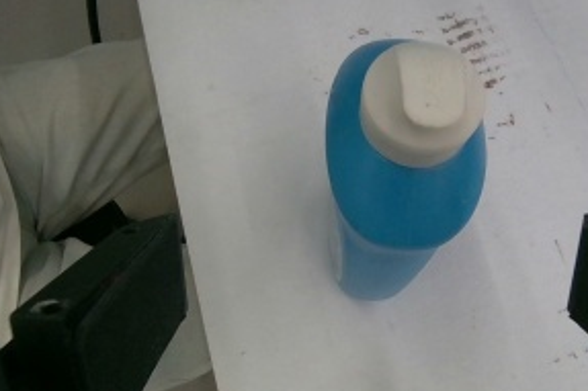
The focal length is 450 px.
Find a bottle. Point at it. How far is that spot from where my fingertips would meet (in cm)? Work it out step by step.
Where the fingertips would meet: pixel (370, 234), depth: about 11.2 cm
Bottle: pixel (406, 148), depth: about 11.6 cm
Ahead = object depth - fingertip depth = 11.6 - 11.2 = 0.4 cm
Right of the fingertips: about 1.0 cm
Down from the fingertips: about -2.2 cm
Distance = sqrt(ahead^2 + right^2 + down^2) = sqrt(0.4^2 + 1.0^2 + (-2.2)^2) = 2.4 cm
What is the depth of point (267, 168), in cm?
31.4
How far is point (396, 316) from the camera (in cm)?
28.6
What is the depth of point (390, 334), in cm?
28.2
